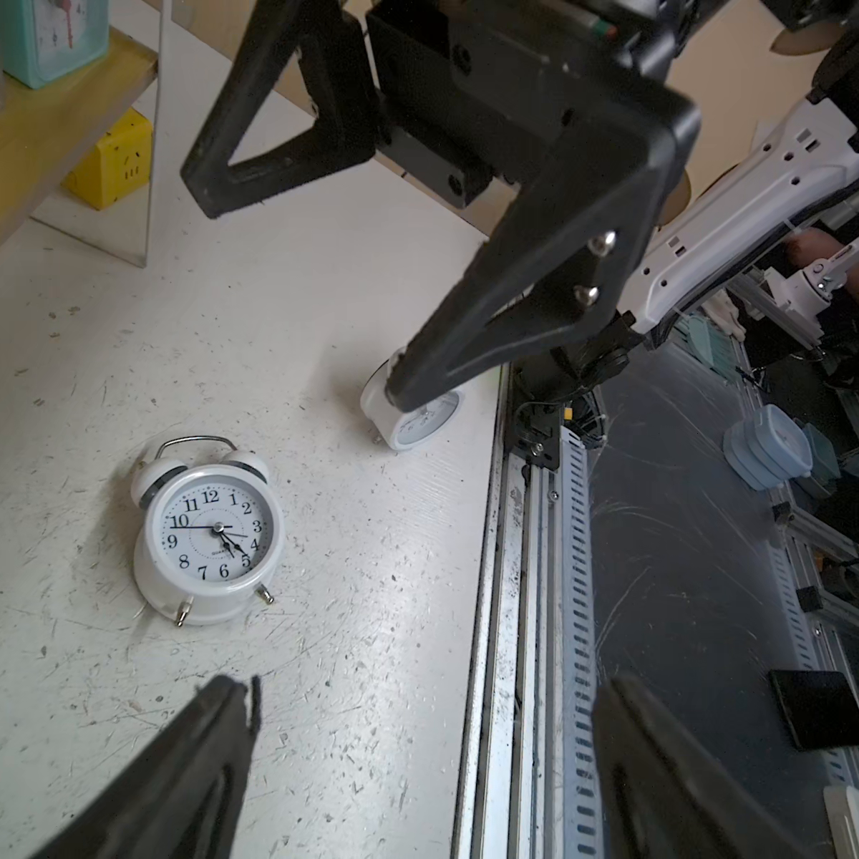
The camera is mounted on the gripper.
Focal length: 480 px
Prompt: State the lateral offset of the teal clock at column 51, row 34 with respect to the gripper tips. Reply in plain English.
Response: Taken left-right from the claw, the teal clock at column 51, row 34 is located 17.5cm to the left.

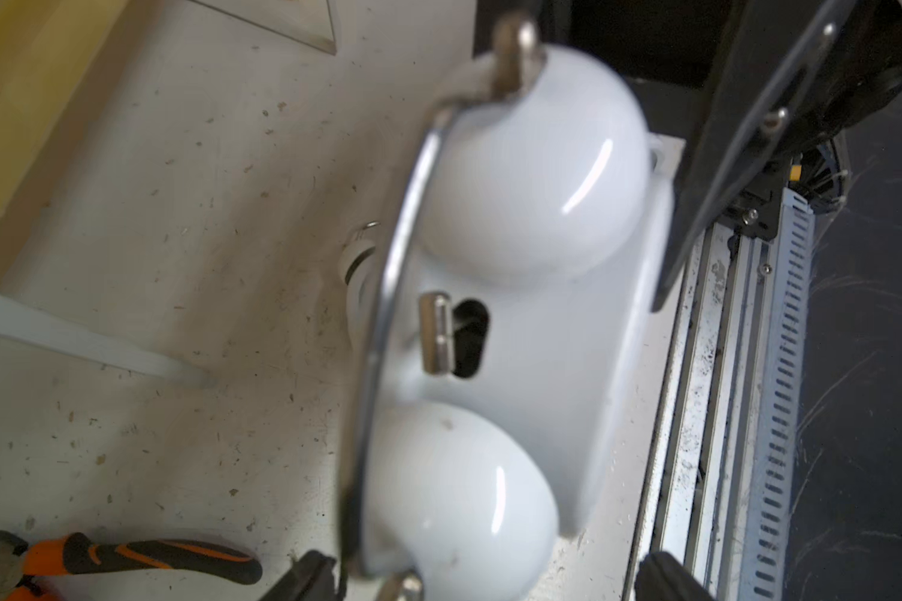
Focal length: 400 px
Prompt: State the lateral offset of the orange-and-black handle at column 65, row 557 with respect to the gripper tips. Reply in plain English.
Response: Taken left-right from the claw, the orange-and-black handle at column 65, row 557 is located 23.6cm to the left.

